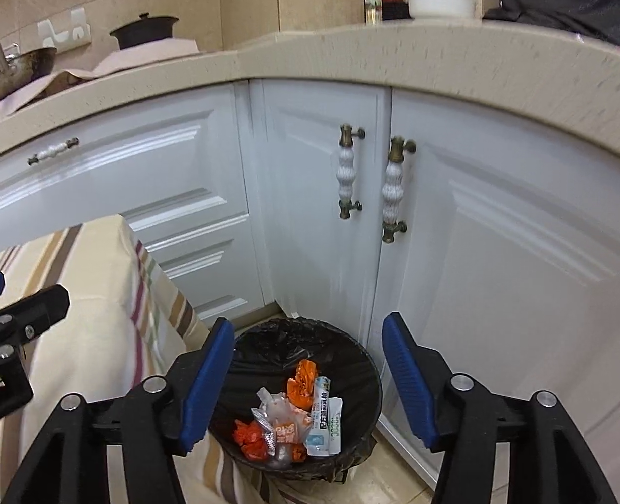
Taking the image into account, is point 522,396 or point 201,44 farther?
point 201,44

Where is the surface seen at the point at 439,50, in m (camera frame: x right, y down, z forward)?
(0.097, -0.150, 0.179)

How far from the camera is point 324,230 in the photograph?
0.493 m

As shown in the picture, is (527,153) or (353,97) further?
(353,97)

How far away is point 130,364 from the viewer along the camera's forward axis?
9.02 inches

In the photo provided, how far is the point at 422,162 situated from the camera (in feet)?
0.909

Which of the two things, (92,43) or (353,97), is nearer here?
(353,97)

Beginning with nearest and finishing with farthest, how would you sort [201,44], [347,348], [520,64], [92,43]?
[520,64]
[347,348]
[92,43]
[201,44]

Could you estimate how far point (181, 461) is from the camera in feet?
0.808

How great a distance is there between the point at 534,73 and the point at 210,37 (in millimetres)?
1136

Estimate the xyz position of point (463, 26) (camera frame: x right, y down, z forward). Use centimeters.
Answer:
(10.7, -15.5, 15.1)

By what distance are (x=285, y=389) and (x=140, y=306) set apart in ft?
0.965

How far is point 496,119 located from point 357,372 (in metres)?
0.398

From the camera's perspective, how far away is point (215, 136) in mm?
588

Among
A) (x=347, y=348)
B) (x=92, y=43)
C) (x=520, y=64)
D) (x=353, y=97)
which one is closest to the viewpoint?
(x=520, y=64)

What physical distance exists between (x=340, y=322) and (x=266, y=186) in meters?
0.335

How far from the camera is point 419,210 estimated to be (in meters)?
0.303

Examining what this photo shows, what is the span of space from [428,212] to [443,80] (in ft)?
0.452

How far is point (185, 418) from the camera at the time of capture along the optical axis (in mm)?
65

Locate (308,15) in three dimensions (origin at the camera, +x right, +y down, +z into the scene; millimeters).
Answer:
(-2, -576, 588)

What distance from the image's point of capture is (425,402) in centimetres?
7.1

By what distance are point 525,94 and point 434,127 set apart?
0.112 meters

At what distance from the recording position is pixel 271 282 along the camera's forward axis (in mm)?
872
